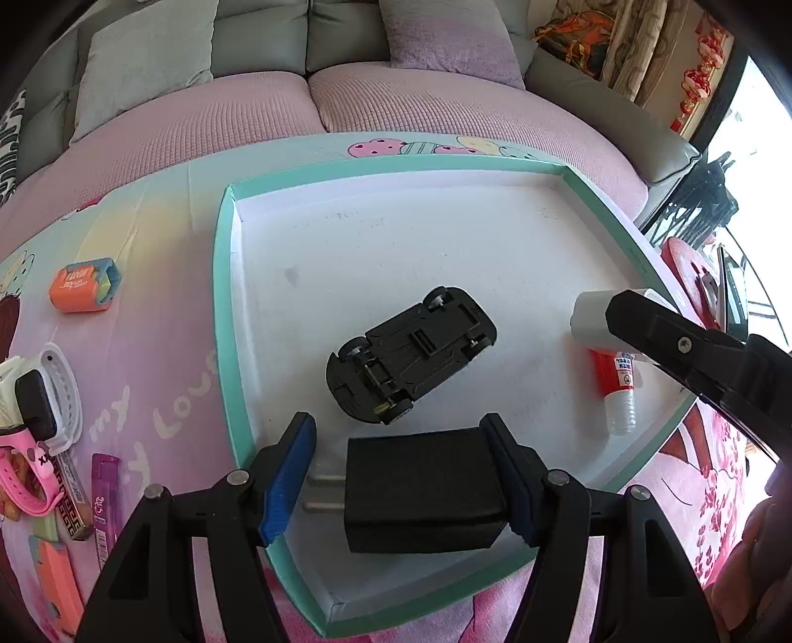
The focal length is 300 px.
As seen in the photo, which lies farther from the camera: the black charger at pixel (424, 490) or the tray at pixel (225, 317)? The tray lies farther out.
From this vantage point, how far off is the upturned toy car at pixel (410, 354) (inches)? It's about 4.7 in away.
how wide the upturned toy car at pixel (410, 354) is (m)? The upturned toy car at pixel (410, 354): about 0.033 m.
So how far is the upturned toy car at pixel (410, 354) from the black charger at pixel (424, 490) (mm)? About 52 mm.
